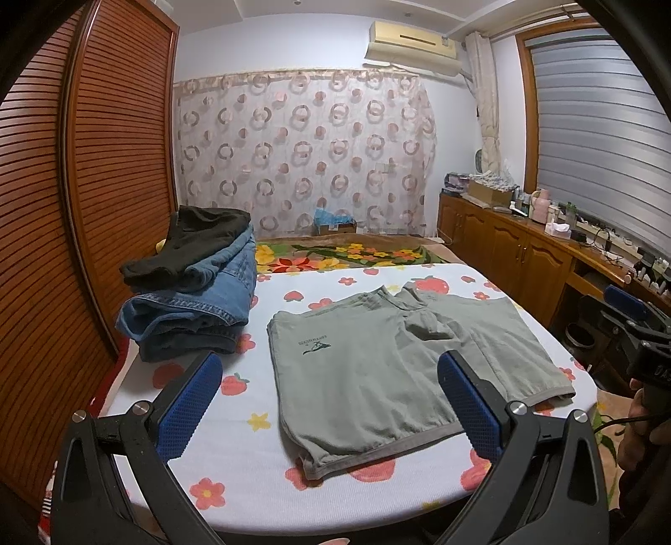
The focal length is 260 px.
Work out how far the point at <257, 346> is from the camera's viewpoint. Estimated at 13.4 in.
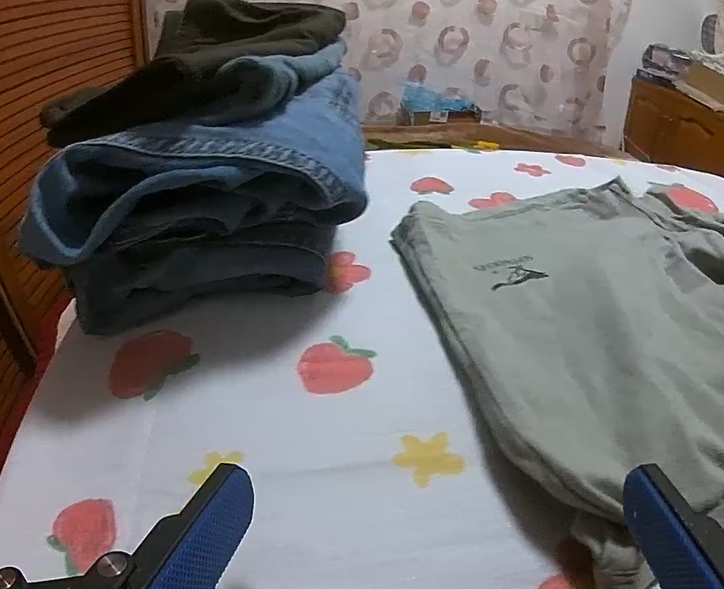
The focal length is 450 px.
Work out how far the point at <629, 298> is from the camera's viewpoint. Estimated at 8.5 in.
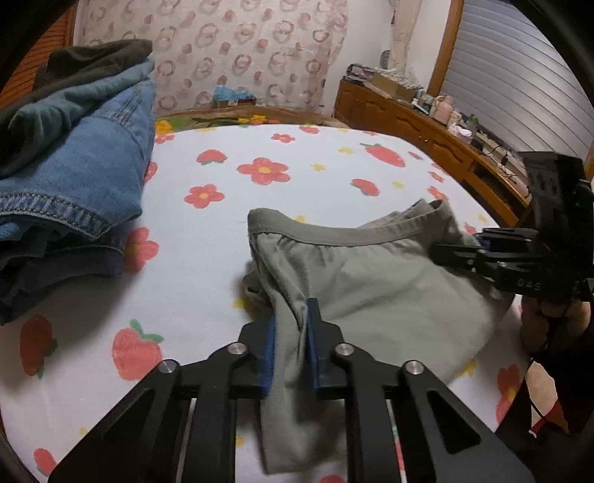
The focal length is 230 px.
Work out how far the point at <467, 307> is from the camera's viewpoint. Estimated at 5.8 in.
